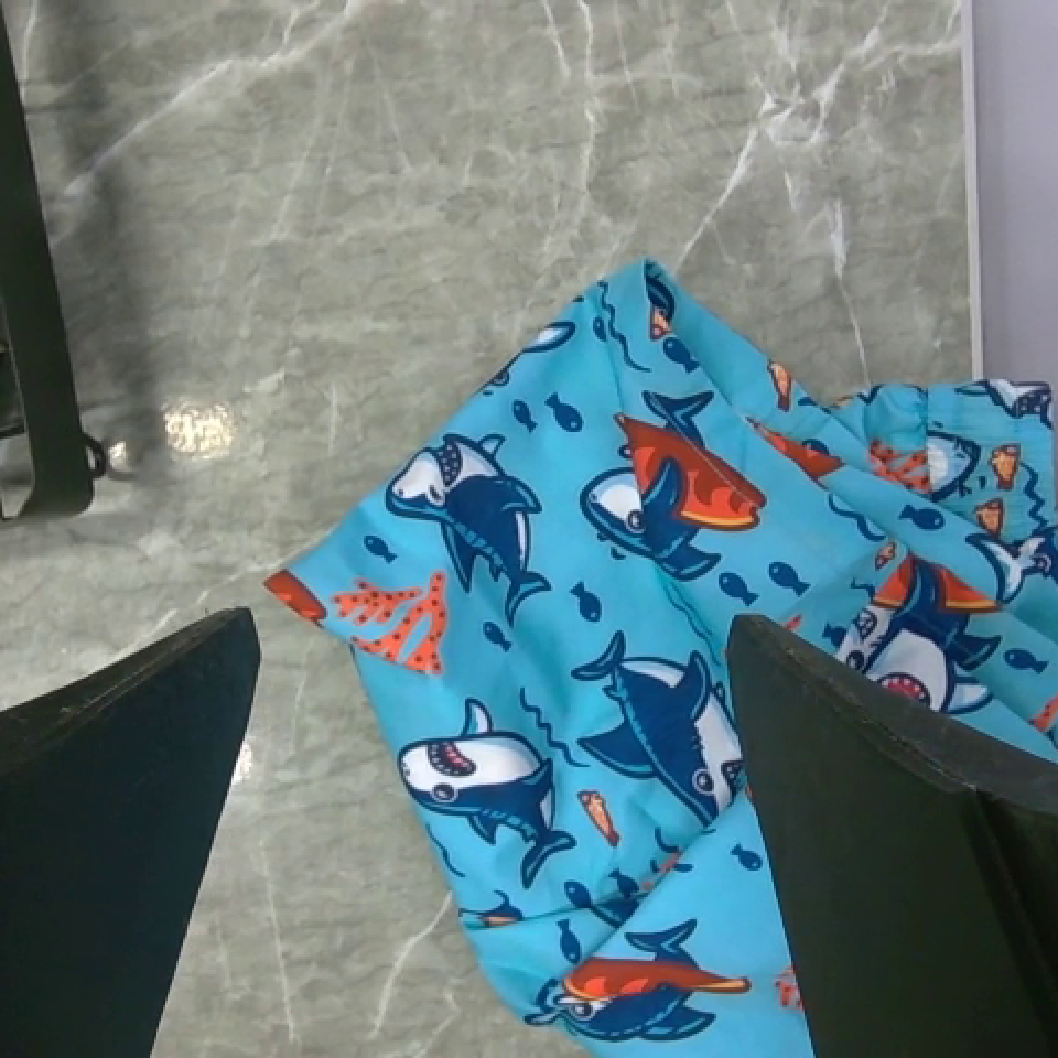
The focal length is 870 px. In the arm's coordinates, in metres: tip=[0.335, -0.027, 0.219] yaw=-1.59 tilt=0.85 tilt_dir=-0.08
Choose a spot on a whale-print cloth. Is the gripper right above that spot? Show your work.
Whale-print cloth: at (536, 589)
Where the gripper would land: (476, 559)
Offset right in the image ≈ 0.024 m
Offset up in the image ≈ -0.013 m
Image right, in the arm's axes = (cos(yaw), sin(yaw)) = (cos(-1.59), sin(-1.59)) = (-0.019, -1.000)
Image up, in the arm's axes = (-sin(yaw), cos(yaw)) = (1.000, -0.019)
Move = offset right · image right + offset up · image up = 0.024 · (-0.019, -1.000) + (-0.013) · (1.000, -0.019) = (-0.013, -0.024) m
Target = tip + move = (0.335, -0.027) + (-0.013, -0.024) = (0.322, -0.051) m
Length of the move = √((-0.013)² + (-0.024)²) = 0.027 m
Lined up (within 0.02 m)? 0.027 ≥ 0.02, so no
